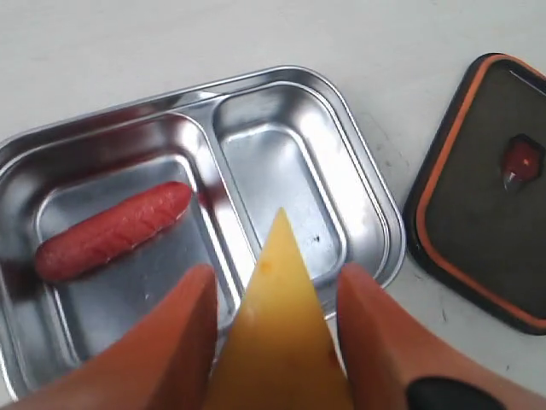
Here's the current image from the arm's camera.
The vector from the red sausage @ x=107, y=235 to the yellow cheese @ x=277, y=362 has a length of 183 mm.
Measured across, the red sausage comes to 28 mm.
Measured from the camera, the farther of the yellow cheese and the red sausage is the red sausage.
